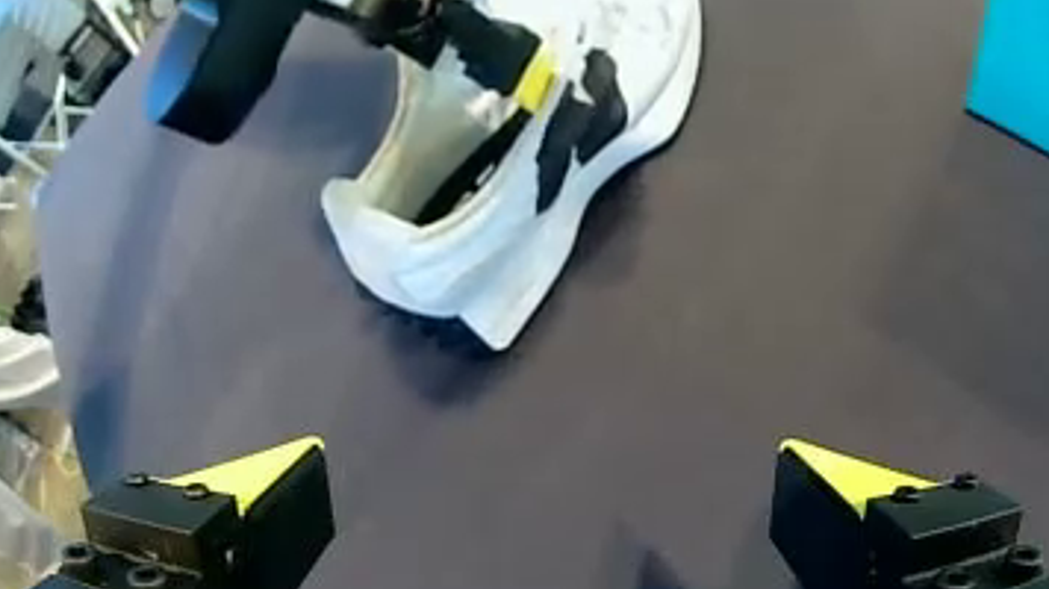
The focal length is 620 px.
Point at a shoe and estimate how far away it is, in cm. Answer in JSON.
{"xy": [458, 225], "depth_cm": 28.4}
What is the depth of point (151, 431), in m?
0.41
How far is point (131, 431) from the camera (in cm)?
42.3
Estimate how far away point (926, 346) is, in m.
0.26
